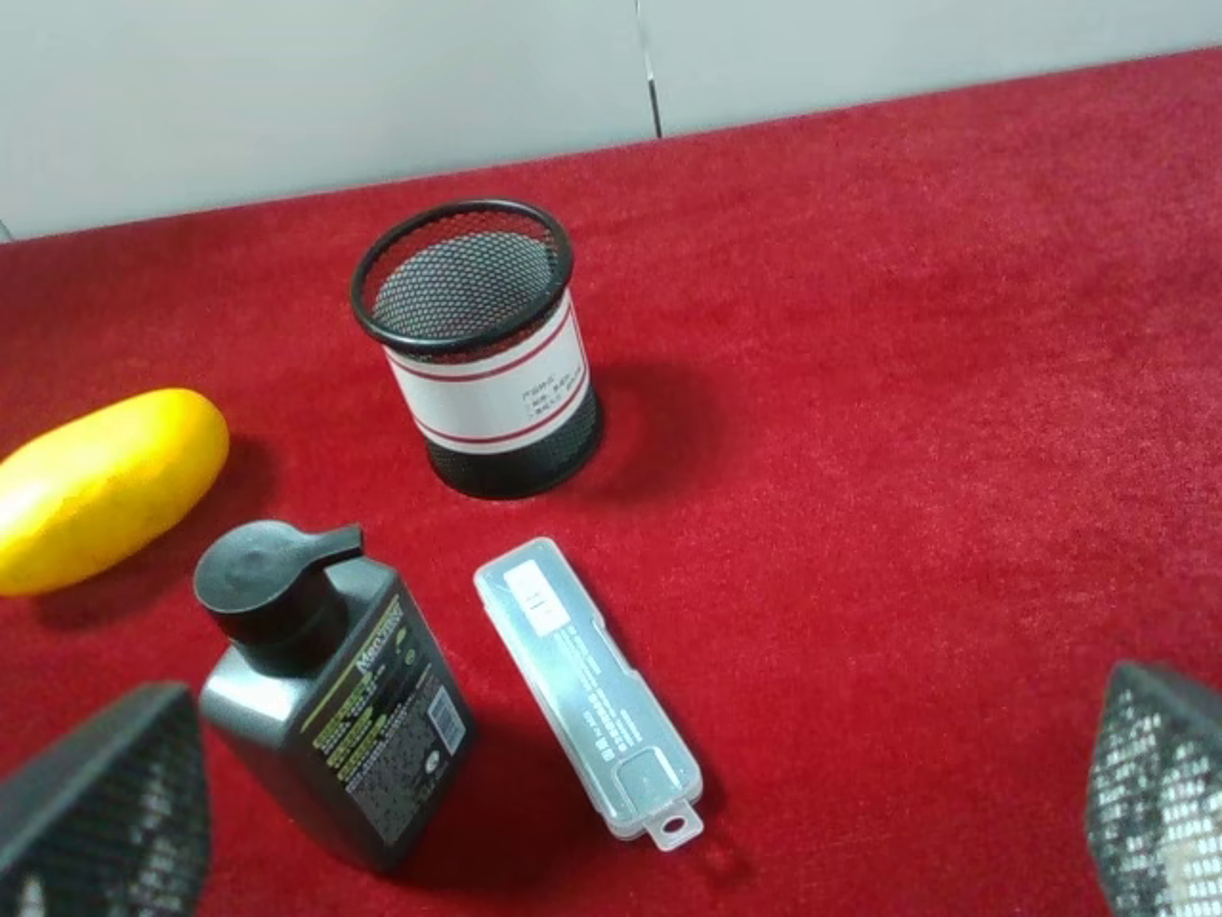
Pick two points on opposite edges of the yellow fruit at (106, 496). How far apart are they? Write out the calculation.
Actual size ≈ 6.0 cm
Opposite edges: (70, 423), (134, 552)
Size in pixels = √((134 - 70)² + (552 - 423)²) = 144 px
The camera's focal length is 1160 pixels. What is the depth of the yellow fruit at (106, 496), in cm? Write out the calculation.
Distance = focal length · actual size / size in pixels = 1160 · 6.0 / 144 = 48.3 cm
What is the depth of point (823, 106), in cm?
67.1
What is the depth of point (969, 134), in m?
0.619
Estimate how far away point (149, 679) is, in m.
0.470
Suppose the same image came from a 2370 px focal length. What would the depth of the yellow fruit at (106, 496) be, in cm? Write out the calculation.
Distance = focal length · actual size / size in pixels = 2370 · 6.0 / 144 = 98.8 cm
